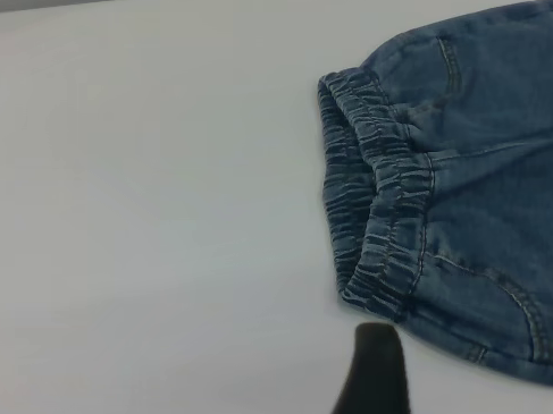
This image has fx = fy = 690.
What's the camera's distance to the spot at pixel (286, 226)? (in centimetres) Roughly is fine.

53 centimetres from the camera.

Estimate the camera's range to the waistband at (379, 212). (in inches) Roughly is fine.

About 21 inches from the camera.

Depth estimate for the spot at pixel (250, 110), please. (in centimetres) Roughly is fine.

It's about 62 centimetres away.

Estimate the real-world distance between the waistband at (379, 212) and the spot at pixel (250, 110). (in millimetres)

Estimated: 165 millimetres.

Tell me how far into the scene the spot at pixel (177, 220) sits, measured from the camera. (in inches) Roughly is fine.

Approximately 21 inches.

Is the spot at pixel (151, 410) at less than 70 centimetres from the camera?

Yes

